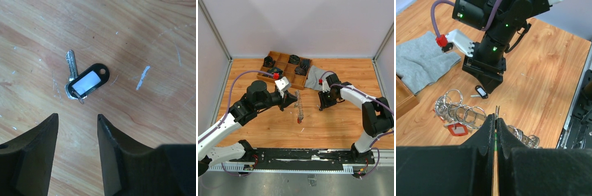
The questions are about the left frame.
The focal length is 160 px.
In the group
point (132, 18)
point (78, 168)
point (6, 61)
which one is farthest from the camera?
point (78, 168)

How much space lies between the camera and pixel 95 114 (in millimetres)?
184

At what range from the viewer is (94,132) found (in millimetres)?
198

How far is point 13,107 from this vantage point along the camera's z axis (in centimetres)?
20.1

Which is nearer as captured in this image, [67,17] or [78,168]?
[67,17]

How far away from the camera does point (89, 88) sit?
0.542 feet

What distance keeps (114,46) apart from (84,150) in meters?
0.144

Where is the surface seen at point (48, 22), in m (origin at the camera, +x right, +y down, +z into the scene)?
(-0.045, -0.069, 0.141)

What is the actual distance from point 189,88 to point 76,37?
0.371ft

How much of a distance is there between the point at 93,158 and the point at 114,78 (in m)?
0.124

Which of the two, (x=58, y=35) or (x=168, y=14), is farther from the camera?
(x=58, y=35)

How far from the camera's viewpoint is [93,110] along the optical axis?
0.598 feet

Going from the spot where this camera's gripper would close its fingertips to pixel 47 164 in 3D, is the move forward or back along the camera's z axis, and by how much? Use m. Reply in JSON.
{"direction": "back", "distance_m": 0.050}

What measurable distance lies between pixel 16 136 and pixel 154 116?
19.6cm

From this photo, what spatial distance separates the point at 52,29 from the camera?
14.4cm

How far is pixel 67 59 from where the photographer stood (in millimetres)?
155

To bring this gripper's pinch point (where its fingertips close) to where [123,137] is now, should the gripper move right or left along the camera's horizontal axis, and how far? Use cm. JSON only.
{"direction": "right", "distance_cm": 3.4}

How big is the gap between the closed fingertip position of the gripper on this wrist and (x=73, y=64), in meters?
0.053

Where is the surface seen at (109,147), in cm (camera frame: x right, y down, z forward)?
(0.5, 2.3, 7.5)

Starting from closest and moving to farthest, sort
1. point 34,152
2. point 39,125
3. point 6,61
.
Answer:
point 34,152 < point 39,125 < point 6,61

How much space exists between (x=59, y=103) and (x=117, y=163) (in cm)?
14.0

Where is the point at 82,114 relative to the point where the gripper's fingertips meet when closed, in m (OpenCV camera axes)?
(0.002, 0.001, 0.039)

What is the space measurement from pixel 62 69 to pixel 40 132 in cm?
8.6

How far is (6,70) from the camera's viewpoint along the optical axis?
17.4 centimetres

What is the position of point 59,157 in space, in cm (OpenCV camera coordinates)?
(-5.9, 9.1, 23.7)

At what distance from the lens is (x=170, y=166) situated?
32 millimetres

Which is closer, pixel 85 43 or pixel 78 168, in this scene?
pixel 85 43
